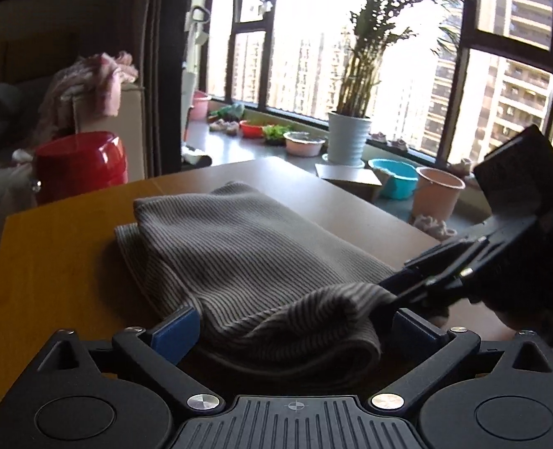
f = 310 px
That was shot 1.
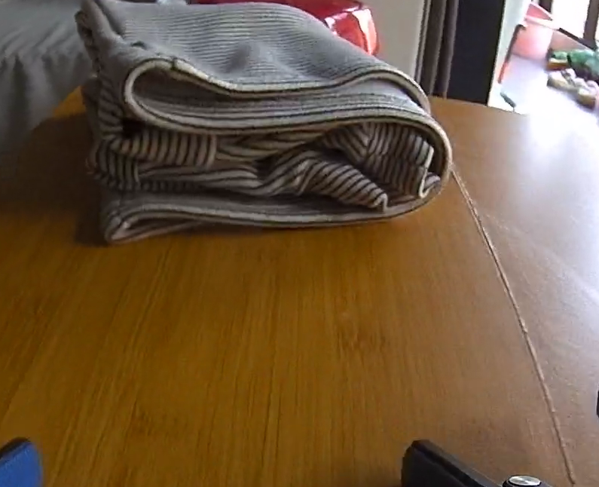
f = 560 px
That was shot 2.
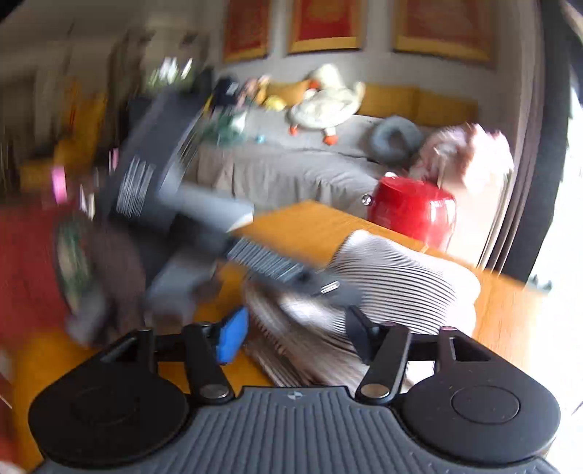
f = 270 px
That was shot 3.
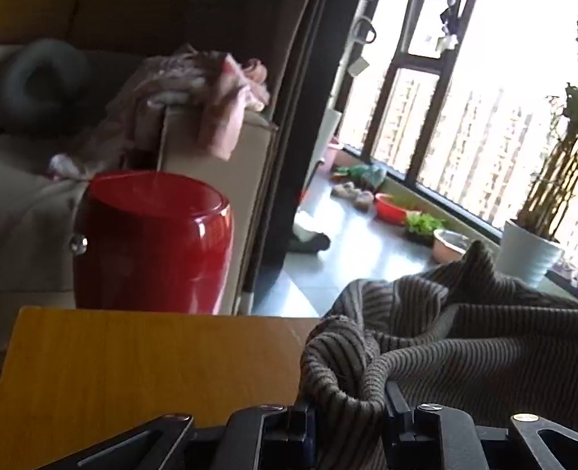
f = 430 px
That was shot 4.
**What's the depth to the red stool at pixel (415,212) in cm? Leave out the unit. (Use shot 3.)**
63.2

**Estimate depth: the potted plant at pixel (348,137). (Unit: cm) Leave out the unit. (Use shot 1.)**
202.6

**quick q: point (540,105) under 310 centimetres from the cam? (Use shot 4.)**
Yes.

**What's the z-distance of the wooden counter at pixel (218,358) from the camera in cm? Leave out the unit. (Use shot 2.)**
18.9

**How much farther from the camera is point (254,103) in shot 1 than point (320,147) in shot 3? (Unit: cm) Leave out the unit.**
161.9

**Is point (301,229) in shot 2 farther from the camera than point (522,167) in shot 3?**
No.

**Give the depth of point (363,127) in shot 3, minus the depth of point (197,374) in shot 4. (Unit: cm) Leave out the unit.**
120.0

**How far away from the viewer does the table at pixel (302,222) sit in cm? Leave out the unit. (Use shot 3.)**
48.5

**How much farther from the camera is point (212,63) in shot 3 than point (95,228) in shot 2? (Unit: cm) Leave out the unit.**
215.3

